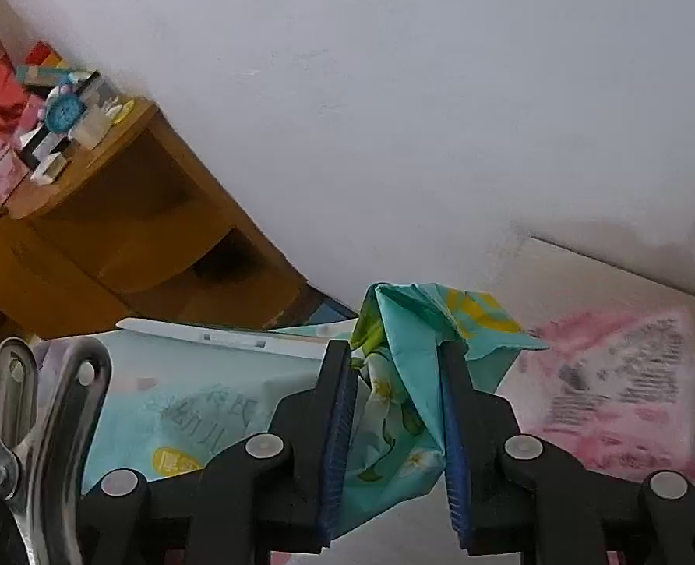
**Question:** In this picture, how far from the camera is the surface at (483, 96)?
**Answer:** About 27.8 cm.

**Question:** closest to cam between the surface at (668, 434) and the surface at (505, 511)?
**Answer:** The surface at (505, 511).

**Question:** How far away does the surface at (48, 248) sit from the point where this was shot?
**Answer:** About 124.8 cm.

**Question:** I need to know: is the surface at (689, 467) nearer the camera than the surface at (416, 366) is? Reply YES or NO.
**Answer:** NO.

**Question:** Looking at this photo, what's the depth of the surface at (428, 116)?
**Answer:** About 33.5 cm.

